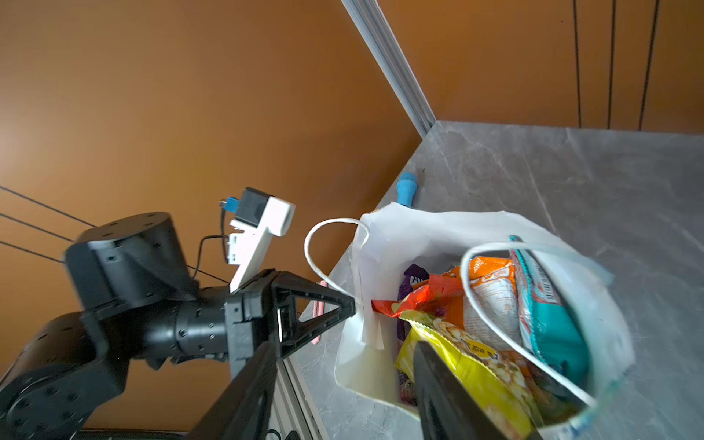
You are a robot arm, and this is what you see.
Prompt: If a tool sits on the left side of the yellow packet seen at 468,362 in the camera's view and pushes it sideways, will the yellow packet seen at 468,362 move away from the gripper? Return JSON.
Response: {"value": "yes"}

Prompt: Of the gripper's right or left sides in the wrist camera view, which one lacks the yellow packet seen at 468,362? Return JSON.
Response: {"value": "left"}

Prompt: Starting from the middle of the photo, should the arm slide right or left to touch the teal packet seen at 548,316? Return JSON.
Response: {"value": "right"}

